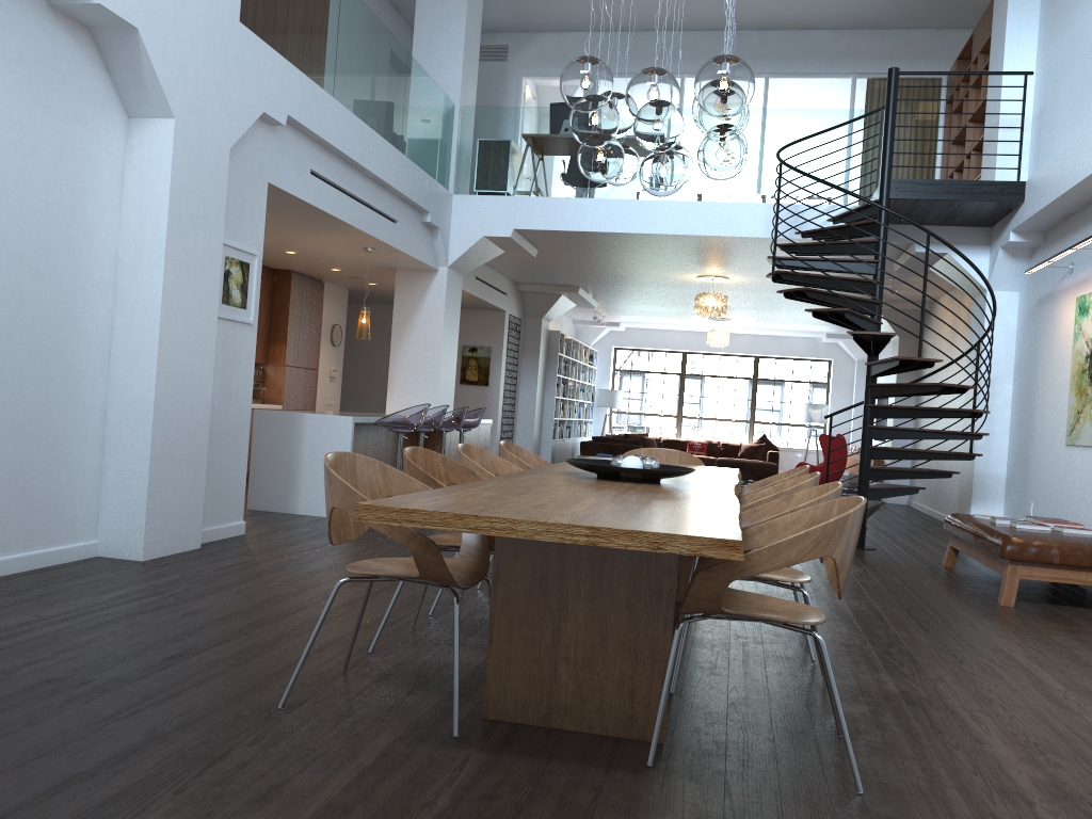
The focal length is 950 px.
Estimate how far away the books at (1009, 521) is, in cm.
694.3
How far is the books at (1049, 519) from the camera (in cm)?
722.5
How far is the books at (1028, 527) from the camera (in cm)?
667.2
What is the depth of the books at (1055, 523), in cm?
691.5
